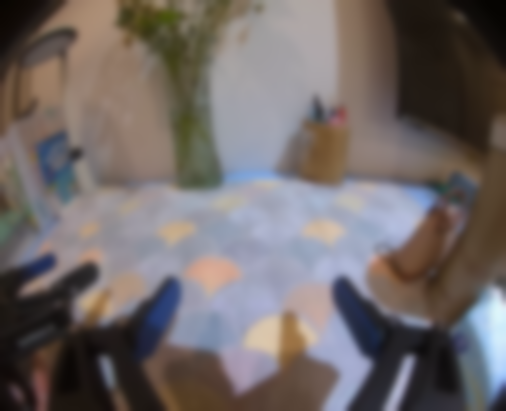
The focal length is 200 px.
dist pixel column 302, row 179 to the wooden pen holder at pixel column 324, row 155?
71 mm.
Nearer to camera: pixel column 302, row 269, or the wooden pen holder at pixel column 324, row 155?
Pixel column 302, row 269.
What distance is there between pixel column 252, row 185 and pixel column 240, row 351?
269 mm.
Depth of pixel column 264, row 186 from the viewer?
331 mm.
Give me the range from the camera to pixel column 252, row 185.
338 mm.
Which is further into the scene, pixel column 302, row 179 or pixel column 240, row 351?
Pixel column 302, row 179.
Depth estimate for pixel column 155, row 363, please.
111 mm.
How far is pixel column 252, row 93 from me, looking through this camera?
318 mm.
